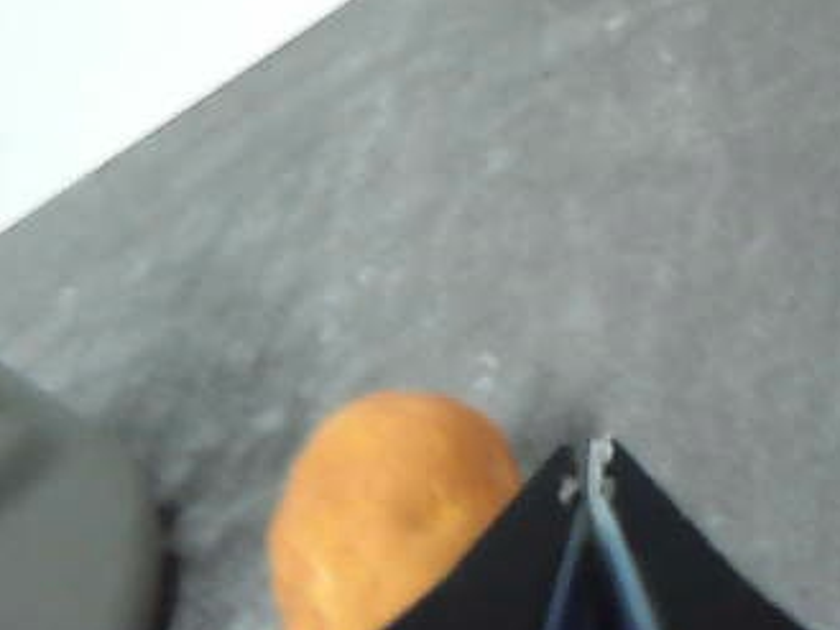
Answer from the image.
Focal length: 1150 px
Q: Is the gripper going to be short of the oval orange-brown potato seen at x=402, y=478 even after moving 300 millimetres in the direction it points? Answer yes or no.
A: no
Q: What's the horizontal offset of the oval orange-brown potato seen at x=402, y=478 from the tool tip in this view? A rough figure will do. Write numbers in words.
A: forty-five millimetres to the left
